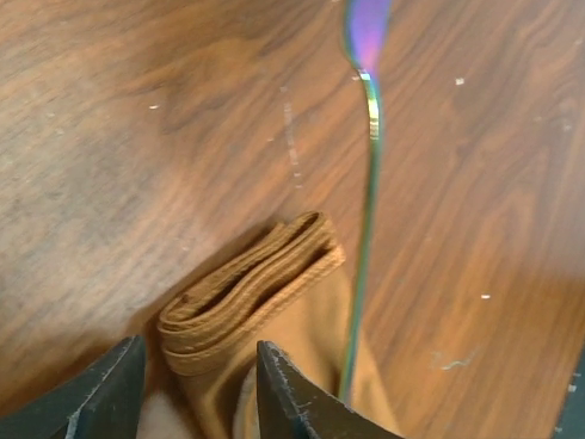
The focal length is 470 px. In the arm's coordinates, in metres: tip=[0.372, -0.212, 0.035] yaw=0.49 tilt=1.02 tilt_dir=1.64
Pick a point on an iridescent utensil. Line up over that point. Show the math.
Iridescent utensil: at (367, 12)
Spot straight below the gripper: (188, 348)
Error right in the picture: about 0.024 m
Error up in the picture: about 0.095 m
Picture right, in the arm's axes = (cos(yaw), sin(yaw)) = (cos(0.49), sin(0.49)) = (0.882, 0.471)
Picture up, in the arm's axes = (-sin(yaw), cos(yaw)) = (-0.471, 0.882)
Move = error right * picture right + error up * picture up = 0.024 * (0.882, 0.471) + 0.095 * (-0.471, 0.882) = (-0.024, 0.095) m
New position = tip + move = (0.372, -0.212) + (-0.024, 0.095) = (0.348, -0.117) m
Length of the move = sqrt((-0.024)^2 + 0.095^2) = 0.098 m
Already lined up (within 0.02 m)? 0.098 >= 0.02, so no
